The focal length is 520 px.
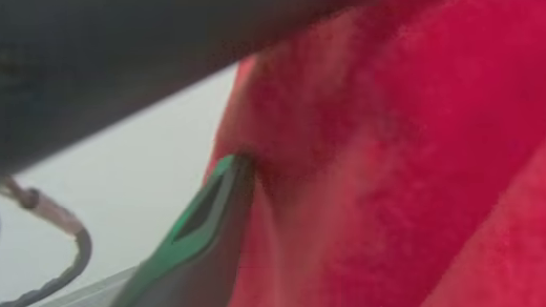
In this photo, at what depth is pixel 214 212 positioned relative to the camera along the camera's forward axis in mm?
95

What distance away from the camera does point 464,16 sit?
70 millimetres

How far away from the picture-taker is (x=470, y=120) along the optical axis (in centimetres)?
7.2

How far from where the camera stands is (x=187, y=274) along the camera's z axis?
0.273ft

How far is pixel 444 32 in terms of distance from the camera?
7.2cm

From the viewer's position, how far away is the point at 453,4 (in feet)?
0.232

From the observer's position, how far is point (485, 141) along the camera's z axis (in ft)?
0.236
